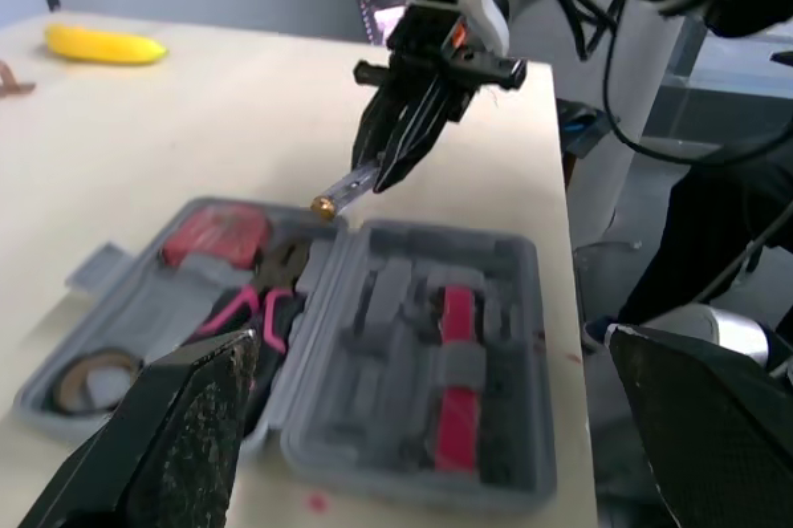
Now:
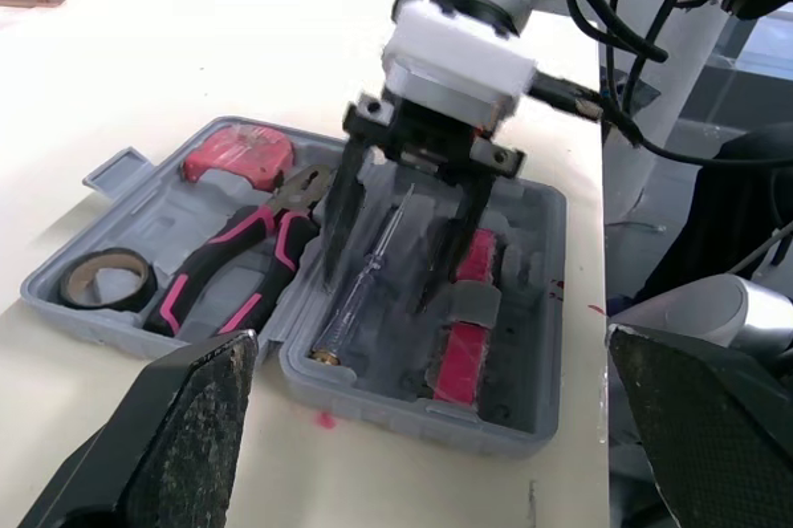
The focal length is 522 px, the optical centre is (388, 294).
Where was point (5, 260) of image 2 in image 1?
out of view
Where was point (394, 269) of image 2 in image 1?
[381, 339]
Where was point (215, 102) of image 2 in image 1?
[188, 183]
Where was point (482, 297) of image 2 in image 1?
[468, 357]
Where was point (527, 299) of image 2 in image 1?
[511, 353]
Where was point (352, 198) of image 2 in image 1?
moved
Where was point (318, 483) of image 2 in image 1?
out of view
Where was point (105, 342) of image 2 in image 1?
hidden
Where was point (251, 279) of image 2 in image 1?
hidden
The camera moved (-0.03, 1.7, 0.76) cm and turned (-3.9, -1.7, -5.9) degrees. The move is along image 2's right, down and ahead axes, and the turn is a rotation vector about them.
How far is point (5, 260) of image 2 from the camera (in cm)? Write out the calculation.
Same point in image 1: out of view, so can't triangulate
Depth ≈ 25.1 cm
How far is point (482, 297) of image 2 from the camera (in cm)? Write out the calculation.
Same point in image 1: (468, 357)
Lens distortion: small
With the camera's turn undone = (468, 357) rotated by (3.9, 1.7, 5.9) degrees = (478, 330)
Parallax in y = 330 - 297 = 33 px
Pixels from centre = 330 - 294 = 36 px
Depth = (focal length * move down - pixels from centre * move ahead) / parallax = (522 * 1.7 - 36 * 0.76) / 33 = (887.4 - 27.36) / 33 = 860.04 / 33 = 26.1 cm
